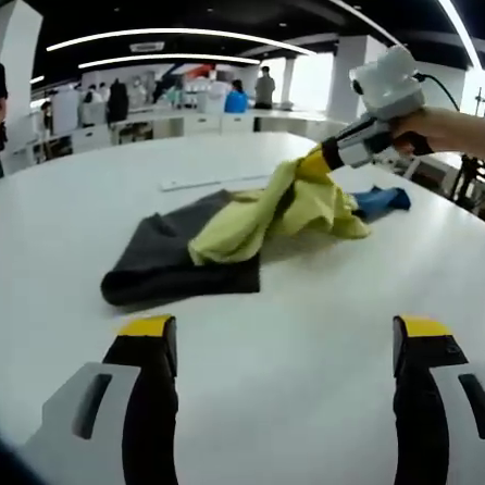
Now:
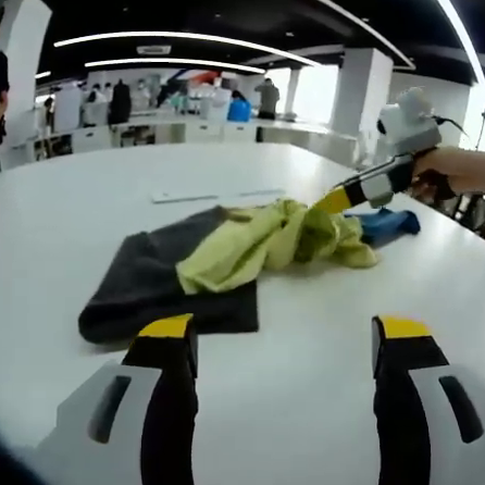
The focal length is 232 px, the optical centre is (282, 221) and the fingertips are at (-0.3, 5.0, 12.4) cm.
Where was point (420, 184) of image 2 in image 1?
[401, 145]
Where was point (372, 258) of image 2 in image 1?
[363, 230]
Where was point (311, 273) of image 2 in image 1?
[308, 244]
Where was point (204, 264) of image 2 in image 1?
[213, 240]
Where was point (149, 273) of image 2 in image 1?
[163, 248]
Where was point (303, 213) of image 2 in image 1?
[301, 189]
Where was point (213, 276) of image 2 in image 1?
[220, 250]
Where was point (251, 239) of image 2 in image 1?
[255, 217]
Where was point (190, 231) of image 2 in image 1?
[199, 212]
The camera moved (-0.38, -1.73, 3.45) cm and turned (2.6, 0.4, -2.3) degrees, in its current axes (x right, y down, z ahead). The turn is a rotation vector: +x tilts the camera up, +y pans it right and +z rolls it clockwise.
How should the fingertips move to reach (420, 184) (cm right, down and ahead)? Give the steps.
Same point in image 1: (401, 145)
Lens distortion: too large to triangulate
Estimated depth ~ 24.2 cm
Right of the camera ~ 16.7 cm
Down from the camera ~ -4.4 cm
From the fingertips = (right, down, depth) - fingertips = (16.7, -4.4, 24.2) - (-0.3, 5.0, 12.4) = (17.0, -9.4, 11.8) cm
Is that point where the fingertips would close? no
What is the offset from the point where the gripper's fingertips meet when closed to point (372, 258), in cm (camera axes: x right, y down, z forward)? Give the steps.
Same point in image 1: (363, 230)
Lens distortion: too large to triangulate
Estimated depth ~ 30.7 cm
Right of the camera ~ 12.7 cm
Down from the camera ~ 5.3 cm
From the fingertips = (right, down, depth) - fingertips = (12.7, 5.3, 30.7) - (-0.3, 5.0, 12.4) = (13.0, 0.3, 18.3) cm
Is that point where the fingertips would close? no
